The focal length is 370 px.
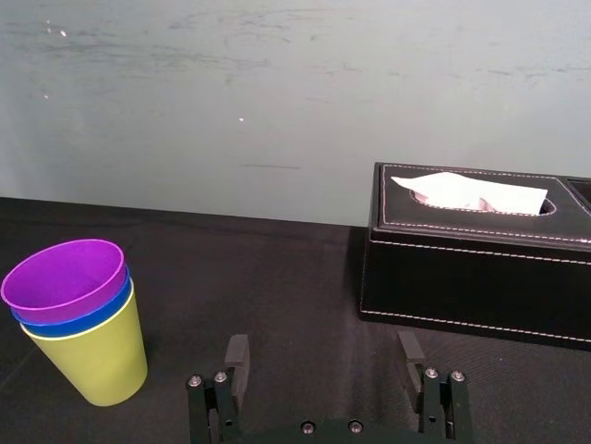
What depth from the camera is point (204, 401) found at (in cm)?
14.3

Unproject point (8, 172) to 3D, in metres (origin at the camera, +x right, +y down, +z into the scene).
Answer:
(-0.669, -0.127, 0.830)

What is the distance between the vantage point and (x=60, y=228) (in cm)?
43.9

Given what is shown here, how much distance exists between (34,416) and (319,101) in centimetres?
55.1

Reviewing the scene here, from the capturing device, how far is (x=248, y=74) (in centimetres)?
61.7

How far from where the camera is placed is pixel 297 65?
1.948ft

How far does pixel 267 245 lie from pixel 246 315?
104 millimetres

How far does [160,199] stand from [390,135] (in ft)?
1.631

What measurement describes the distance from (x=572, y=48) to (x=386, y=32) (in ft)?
0.857

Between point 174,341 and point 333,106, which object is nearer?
point 174,341

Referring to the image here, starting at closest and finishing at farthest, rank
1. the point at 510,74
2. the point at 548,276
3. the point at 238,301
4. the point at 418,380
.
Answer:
1. the point at 418,380
2. the point at 548,276
3. the point at 238,301
4. the point at 510,74

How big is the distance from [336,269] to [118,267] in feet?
0.712

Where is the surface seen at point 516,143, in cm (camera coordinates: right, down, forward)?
(35.9, -13.9, 59.6)

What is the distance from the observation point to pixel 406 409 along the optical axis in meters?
0.249

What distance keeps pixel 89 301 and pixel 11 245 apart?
304mm

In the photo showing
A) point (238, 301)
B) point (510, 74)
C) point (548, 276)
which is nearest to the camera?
point (548, 276)

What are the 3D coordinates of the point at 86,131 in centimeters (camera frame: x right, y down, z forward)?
(-43.4, -19.6, 73.6)

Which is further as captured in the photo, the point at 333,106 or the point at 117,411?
the point at 333,106

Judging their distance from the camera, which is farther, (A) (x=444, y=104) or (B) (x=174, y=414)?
(A) (x=444, y=104)

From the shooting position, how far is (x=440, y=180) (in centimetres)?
31.1

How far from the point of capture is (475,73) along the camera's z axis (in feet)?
1.809

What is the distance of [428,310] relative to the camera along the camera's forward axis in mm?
296

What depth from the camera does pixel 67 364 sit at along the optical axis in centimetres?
21.6
